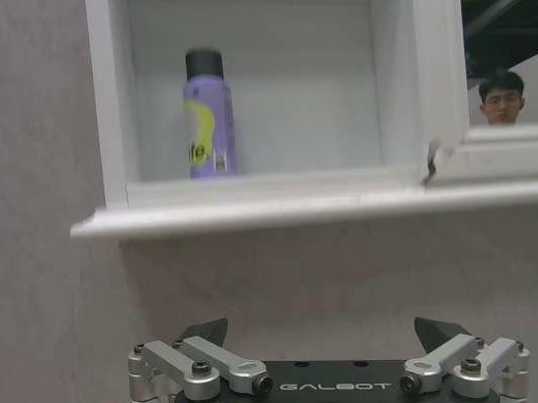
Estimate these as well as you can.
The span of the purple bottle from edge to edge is 4.0 centimeters.
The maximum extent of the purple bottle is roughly 11.9 centimeters.
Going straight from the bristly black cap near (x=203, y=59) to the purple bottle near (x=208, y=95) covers 3.5 centimeters.
